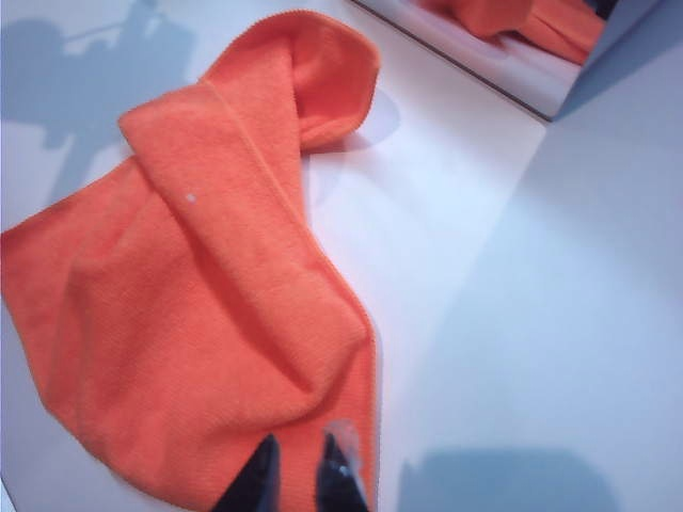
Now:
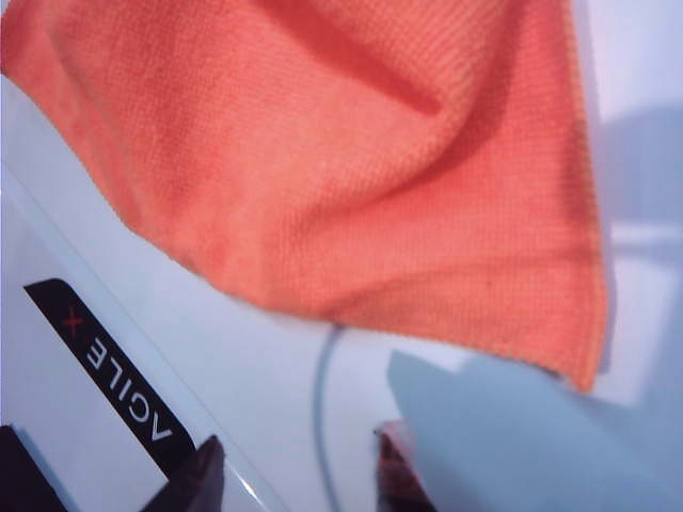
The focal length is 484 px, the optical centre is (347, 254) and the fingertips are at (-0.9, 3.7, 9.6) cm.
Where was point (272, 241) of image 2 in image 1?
[186, 443]
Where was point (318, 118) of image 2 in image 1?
[235, 371]
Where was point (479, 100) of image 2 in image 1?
[329, 391]
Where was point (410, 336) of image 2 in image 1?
out of view
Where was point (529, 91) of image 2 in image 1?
[351, 392]
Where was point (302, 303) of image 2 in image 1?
[190, 490]
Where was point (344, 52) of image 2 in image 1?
[260, 340]
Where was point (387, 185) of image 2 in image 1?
[271, 423]
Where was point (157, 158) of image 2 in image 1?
[113, 366]
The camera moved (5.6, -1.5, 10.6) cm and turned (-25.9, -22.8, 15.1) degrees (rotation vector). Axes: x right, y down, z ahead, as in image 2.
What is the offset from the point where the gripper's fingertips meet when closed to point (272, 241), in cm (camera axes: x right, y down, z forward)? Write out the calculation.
Match in image 1: (186, 443)
Lens distortion: small
Without the rotation = (186, 443) rotated by (25.9, 22.8, -15.1) degrees = (411, 220)
Shift in x = 411 - 272 = 139 px
Pixels from centre = 411 - 347 = 64 px
Depth = (focal length · move right - pixels from centre · move ahead) / shift = (484 · 5.6 - 64 · 10.6) / 139 = (2710.4 - 678.4) / 139 = 2032 / 139 = 14.6 cm
Right of the camera = (x - centre x) · depth / focal length = (272 - 347) · 14.6 / 484 = -2.3 cm
Down from the camera = (y - centre y) · depth / focal length = (241 - 254) · 14.6 / 484 = -0.4 cm
Offset = (right, down, depth) - fingertips = (-2.3, -0.4, 14.6) - (-0.9, 3.7, 9.6) = (-1.4, -4.1, 5.0) cm
Would the fingertips close on that exact spot? no
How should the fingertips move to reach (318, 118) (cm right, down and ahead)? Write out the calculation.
Match in image 1: (235, 371)
Lens distortion: small
Without the rotation = (235, 371) rotated by (25.9, 22.8, -15.1) degrees = (436, 147)
Shift in x = 436 - 318 = 118 px
Pixels from centre = 436 - 347 = 89 px
Depth = (focal length · move right - pixels from centre · move ahead) / shift = (484 · 5.6 - 89 · 10.6) / 118 = (2710.4 - 943.4) / 118 = 1767 / 118 = 15.0 cm
Right of the camera = (x - centre x) · depth / focal length = (318 - 347) · 15.0 / 484 = -0.9 cm
Down from the camera = (y - centre y) · depth / focal length = (118 - 254) · 15.0 / 484 = -4.2 cm
Offset = (right, down, depth) - fingertips = (-0.9, -4.2, 15.0) - (-0.9, 3.7, 9.6) = (0.0, -7.9, 5.4) cm
Would the fingertips close on that exact spot? no
